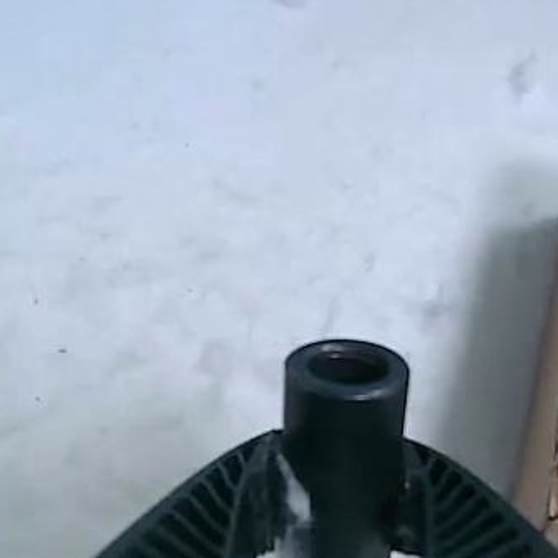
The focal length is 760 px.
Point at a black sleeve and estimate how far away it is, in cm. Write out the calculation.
Position in the image: (345, 400)
Endpoints: (278, 465), (405, 465)
Apparent size = 405 - 278 = 127 px
Real size ~ 2.1 cm
Distance from the camera = focal length * real size / apparent size = 760 * 2.1 / 127 = 12.6 cm
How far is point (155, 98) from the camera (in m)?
0.298
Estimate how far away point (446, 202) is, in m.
0.276
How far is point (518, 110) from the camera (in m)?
0.309
